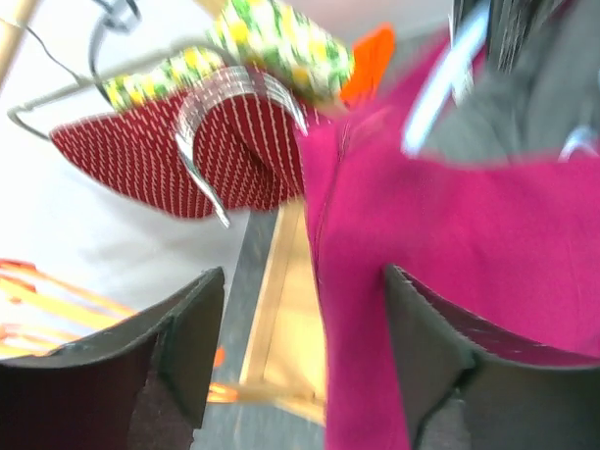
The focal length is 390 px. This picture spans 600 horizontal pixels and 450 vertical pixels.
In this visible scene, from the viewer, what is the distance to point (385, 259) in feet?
0.484

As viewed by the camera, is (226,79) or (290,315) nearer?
(226,79)

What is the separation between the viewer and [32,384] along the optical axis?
0.157ft

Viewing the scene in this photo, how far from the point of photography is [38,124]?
598 millimetres

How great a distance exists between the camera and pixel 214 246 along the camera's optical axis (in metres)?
0.865

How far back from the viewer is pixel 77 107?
0.642m

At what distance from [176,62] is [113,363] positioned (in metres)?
0.498

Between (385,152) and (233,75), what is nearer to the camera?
(385,152)

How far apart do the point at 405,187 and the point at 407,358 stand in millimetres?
68

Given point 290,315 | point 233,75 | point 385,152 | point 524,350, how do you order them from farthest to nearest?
point 290,315 → point 233,75 → point 385,152 → point 524,350

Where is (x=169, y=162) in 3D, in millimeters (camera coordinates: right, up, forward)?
(-165, 79, 489)

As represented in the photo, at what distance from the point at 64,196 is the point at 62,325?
0.694 ft

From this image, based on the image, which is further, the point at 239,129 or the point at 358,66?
the point at 358,66

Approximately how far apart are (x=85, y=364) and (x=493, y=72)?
0.585 ft

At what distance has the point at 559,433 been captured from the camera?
0.159 ft

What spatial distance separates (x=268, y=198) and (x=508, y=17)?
0.421 m

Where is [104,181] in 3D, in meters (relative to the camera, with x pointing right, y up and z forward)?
(-0.279, 0.061, 0.552)

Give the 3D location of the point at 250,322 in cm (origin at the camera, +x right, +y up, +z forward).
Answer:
(-10.5, -20.6, 81.7)

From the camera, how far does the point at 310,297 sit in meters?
0.737

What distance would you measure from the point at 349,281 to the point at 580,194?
106 mm

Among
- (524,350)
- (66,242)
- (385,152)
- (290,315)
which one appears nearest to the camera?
(524,350)

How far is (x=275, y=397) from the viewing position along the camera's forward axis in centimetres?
60.4

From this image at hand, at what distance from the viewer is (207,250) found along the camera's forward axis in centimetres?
85.2
